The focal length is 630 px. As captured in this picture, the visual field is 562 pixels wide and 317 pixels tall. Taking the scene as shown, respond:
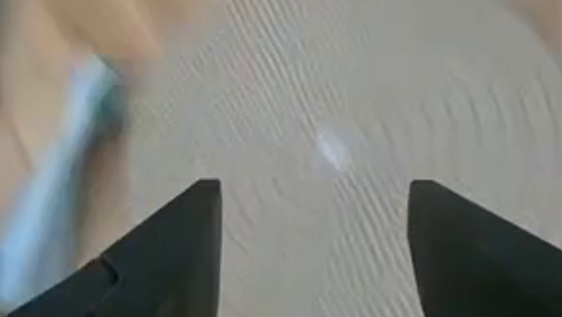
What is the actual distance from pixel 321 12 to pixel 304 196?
88mm

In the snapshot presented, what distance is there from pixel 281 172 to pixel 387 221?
0.049 m

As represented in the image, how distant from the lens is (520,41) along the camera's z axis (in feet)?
0.868

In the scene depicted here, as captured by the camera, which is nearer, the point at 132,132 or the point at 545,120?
the point at 545,120

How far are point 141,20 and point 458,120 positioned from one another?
168 millimetres

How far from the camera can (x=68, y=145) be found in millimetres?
284

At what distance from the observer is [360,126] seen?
0.270 m

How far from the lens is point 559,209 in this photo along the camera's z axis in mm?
242

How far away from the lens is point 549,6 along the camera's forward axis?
0.273m

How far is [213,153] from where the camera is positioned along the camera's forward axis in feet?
0.924

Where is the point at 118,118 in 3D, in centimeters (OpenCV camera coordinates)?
(-7.9, -2.0, 30.2)

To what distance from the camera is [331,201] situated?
0.263 metres

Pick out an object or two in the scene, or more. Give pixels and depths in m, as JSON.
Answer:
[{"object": "disc", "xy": [362, 149], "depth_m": 0.266}]

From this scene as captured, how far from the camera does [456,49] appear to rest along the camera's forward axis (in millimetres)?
270

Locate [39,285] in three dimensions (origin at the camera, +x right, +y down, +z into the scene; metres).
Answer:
(-0.107, 0.056, 0.280)

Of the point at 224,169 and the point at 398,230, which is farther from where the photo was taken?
the point at 224,169

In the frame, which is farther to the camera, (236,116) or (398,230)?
(236,116)

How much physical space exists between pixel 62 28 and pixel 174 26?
0.220ft
